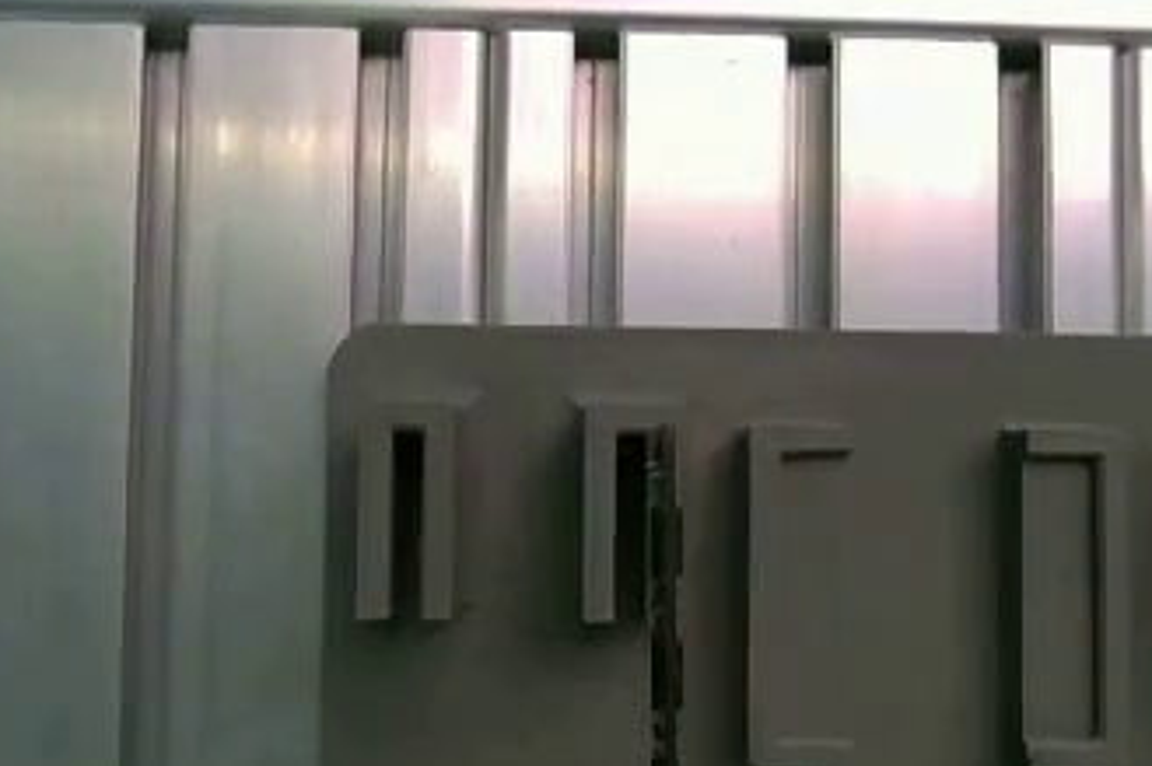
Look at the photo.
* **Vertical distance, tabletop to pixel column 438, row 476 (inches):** 1.1
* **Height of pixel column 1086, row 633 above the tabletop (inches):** 0.6
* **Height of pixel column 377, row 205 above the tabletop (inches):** 0.0
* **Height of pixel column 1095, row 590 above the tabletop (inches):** 0.6
